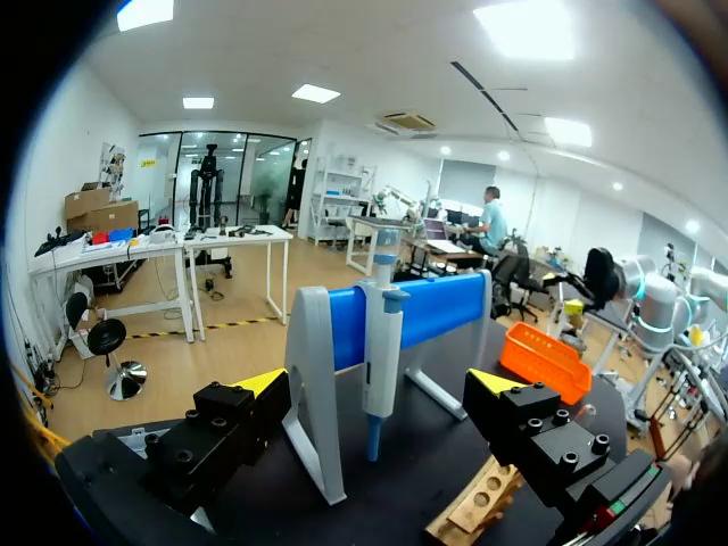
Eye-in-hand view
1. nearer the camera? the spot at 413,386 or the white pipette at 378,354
the white pipette at 378,354
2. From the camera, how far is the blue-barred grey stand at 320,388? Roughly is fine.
~18 cm
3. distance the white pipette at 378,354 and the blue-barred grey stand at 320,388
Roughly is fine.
~6 cm
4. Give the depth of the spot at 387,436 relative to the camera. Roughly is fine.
~34 cm
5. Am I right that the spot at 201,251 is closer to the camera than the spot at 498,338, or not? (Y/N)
N
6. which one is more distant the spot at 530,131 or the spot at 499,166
the spot at 499,166
